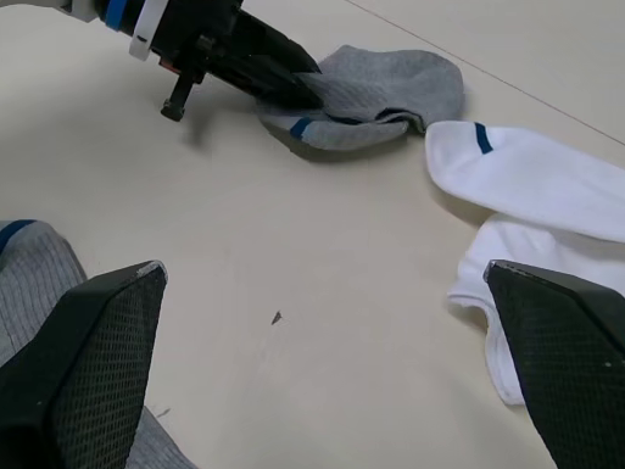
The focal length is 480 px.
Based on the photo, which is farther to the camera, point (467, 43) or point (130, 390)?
point (467, 43)

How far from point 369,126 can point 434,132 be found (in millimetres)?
36

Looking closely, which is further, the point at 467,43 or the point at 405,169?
the point at 467,43

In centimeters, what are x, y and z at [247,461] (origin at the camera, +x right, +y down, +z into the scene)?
(-2.4, 8.4, 17.7)

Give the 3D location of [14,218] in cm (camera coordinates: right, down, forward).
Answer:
(-16.0, -0.8, 24.8)

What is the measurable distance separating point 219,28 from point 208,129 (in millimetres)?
62

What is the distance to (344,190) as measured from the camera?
0.26 metres

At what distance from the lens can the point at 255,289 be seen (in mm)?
223

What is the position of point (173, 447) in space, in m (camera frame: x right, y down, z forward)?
(-0.052, 0.079, 0.175)

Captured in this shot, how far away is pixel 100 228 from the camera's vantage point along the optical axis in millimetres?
244

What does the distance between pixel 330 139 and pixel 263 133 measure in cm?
4.5

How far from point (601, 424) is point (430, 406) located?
0.424ft

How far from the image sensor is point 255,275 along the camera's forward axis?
22.7cm

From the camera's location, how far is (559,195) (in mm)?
241

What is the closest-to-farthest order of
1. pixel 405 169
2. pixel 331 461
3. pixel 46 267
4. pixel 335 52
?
pixel 331 461 → pixel 46 267 → pixel 405 169 → pixel 335 52

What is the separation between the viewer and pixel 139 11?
9.85 inches

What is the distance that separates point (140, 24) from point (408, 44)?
19.3 cm

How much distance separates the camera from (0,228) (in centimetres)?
23.6

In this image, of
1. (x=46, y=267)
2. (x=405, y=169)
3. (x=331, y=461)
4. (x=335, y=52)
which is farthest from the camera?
(x=335, y=52)

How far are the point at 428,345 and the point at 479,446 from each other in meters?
0.04

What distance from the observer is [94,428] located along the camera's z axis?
0.215ft

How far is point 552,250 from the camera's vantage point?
22.7cm

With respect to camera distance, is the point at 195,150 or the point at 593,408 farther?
the point at 195,150
